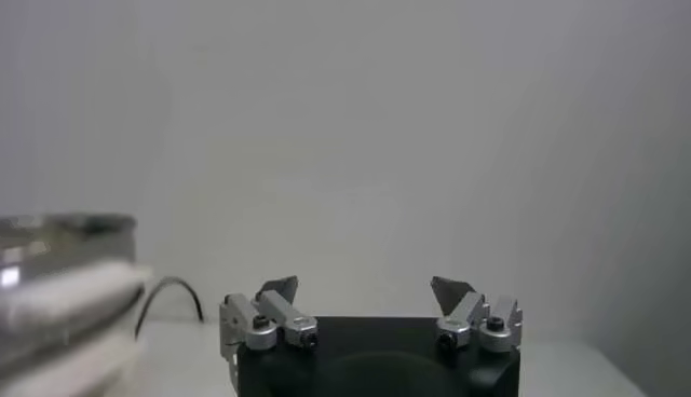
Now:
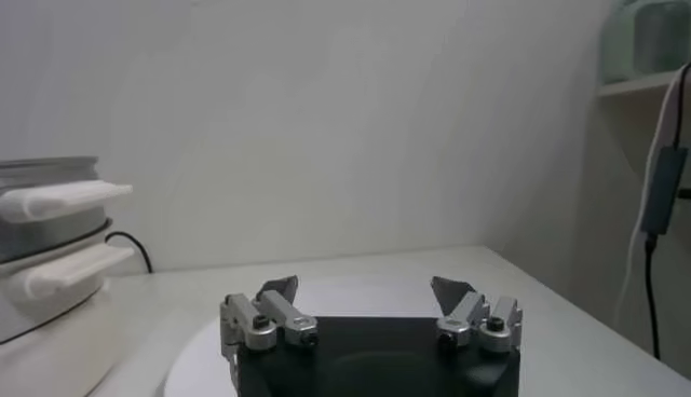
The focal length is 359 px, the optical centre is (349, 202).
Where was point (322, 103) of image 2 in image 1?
[420, 203]
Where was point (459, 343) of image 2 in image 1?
on the gripper
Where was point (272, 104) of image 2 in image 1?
[360, 199]
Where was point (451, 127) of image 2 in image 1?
[598, 255]
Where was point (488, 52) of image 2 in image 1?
[668, 157]
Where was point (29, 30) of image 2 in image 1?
[143, 108]
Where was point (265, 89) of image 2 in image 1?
[354, 181]
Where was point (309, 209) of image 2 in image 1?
hidden
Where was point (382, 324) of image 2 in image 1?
on the gripper
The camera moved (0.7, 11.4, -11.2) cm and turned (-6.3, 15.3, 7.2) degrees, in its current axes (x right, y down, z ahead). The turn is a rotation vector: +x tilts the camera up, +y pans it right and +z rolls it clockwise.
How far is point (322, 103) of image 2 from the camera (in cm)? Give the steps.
Match in image 1: (420, 203)
Lens distortion: small
Without the rotation = (420, 203) rotated by (6.3, -15.3, -7.2) degrees = (321, 161)
Parallax in y = 161 − 103 = 58 px
Pixels from centre = 161 − 202 = -41 px
Depth = (focal length × move down − pixels from centre × move ahead) / parallax = (359 × 11.4 − (-41) × (-11.2)) / 58 = (4092.6 − 459.2) / 58 = 3633.4 / 58 = 62.6 cm
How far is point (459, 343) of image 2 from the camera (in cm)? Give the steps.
Match in image 1: it moves with the camera, so can't triangulate
Depth ≈ 13.9 cm
